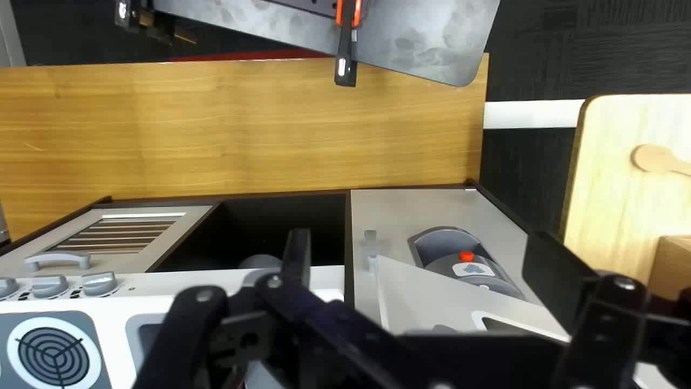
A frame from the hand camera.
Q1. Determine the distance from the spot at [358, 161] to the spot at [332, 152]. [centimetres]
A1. Approximately 6.9 centimetres.

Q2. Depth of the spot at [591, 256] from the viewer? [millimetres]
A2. The depth is 660 millimetres.

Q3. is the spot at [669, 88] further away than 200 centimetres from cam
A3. nope

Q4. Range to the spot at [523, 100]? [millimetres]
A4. That's 1274 millimetres.

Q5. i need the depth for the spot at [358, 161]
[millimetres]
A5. I'd say 972 millimetres.

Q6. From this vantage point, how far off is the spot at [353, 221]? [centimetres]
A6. About 71.5 centimetres from the camera.

